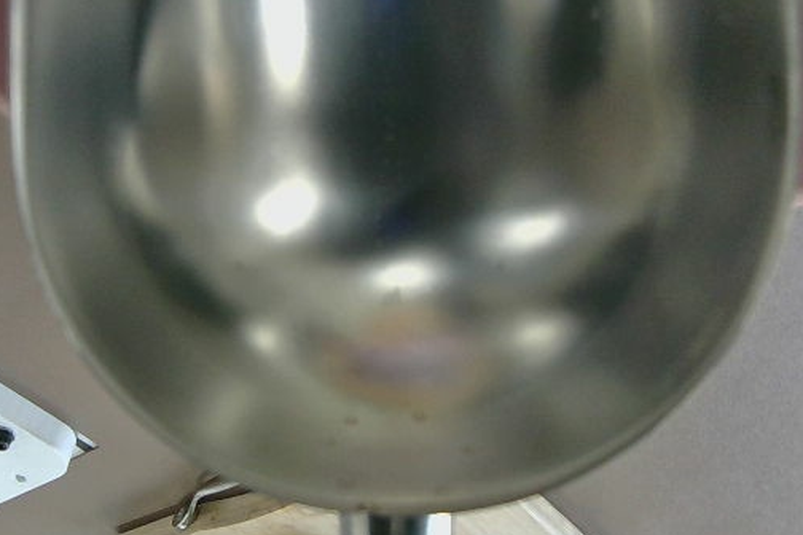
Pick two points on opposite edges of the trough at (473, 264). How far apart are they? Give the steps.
True size: about 11.6 cm
Opposite edges: (39, 264), (765, 264)
Apparent size = 765 - 39 = 726 px
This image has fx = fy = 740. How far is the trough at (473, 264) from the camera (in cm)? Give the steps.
Depth = focal length * true size / apparent size = 740 * 11.6 / 726 = 11.8 cm
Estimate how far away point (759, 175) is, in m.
0.118
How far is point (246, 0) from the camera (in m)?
0.121
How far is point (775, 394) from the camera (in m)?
0.306
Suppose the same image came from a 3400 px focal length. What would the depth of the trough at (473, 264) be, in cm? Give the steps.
Depth = focal length * true size / apparent size = 3400 * 11.6 / 726 = 54.3 cm
